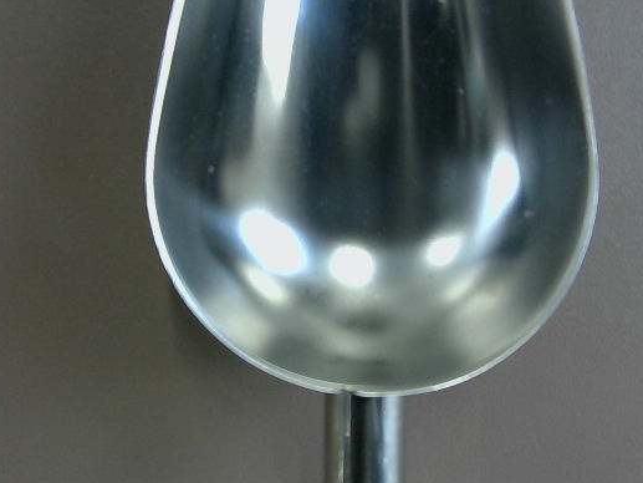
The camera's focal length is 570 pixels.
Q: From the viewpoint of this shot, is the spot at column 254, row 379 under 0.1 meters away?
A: No
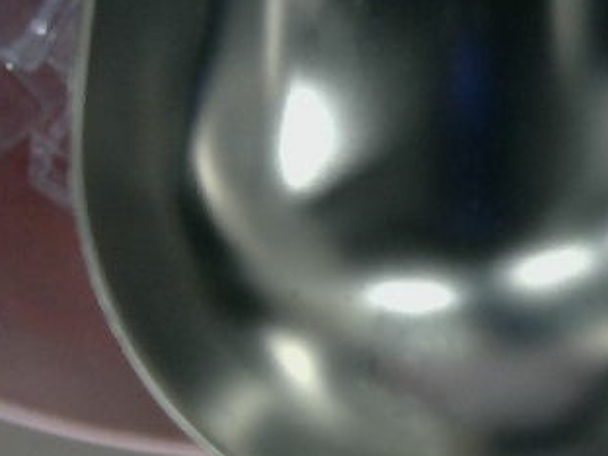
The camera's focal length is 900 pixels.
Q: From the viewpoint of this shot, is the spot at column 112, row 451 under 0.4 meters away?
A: Yes
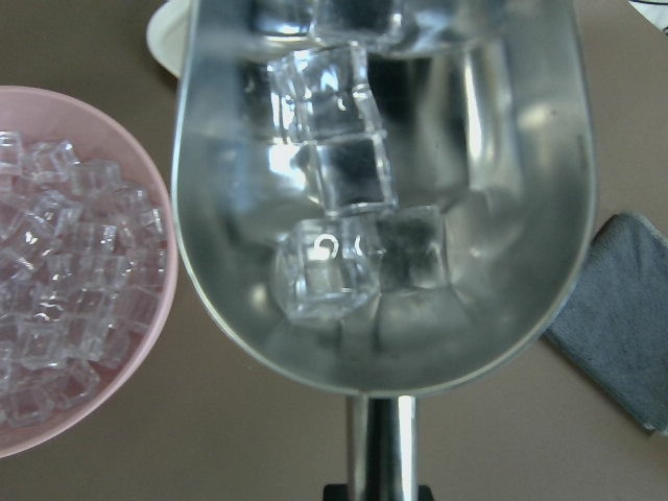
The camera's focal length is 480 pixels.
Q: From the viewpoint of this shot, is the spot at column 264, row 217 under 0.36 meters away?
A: Yes
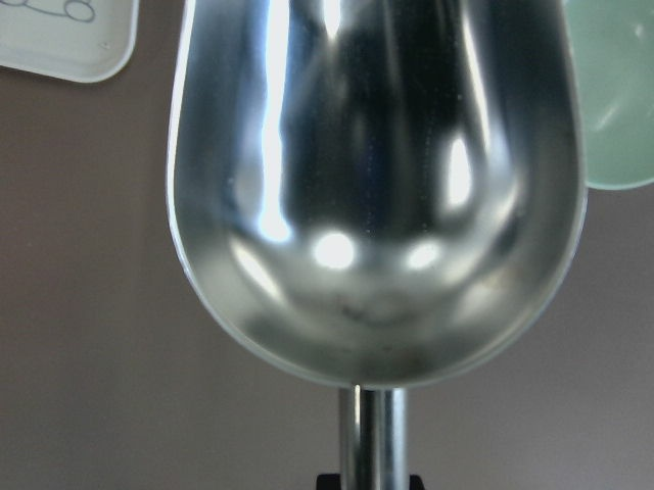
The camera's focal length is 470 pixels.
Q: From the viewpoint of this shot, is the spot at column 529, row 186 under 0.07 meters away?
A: No
